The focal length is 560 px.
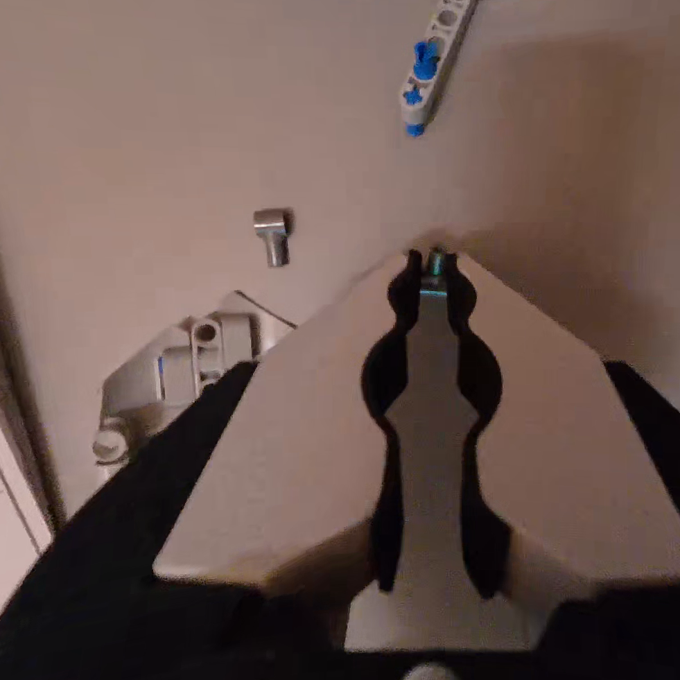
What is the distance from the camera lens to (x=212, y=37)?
15.6cm

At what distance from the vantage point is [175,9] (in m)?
0.156

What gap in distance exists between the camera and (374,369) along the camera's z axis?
0.098 meters

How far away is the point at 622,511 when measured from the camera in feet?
0.220

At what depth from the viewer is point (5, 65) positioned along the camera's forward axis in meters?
0.162

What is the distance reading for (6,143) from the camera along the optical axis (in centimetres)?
16.6

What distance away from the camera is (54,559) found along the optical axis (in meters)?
0.074

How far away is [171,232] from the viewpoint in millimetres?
165

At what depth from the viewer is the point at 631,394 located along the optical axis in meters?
0.083
